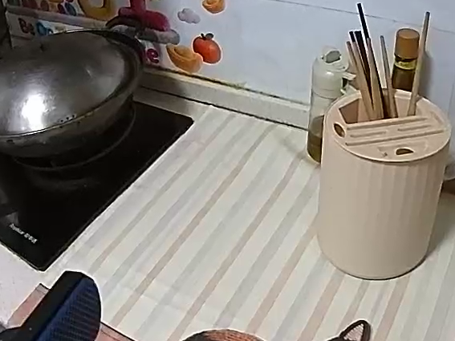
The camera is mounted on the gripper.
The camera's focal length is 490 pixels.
Does the cream ribbed utensil holder at (382, 170) surpass 9 cm in width? (yes/no)
yes
What's the depth to the black cooktop at (34, 210)? Reply in plain English.
It's roughly 68.9 cm from the lens.
Of the wok at (52, 98) and the cream ribbed utensil holder at (382, 170), which one is farther from the camera? Reply in plain English.
The wok lies farther out.
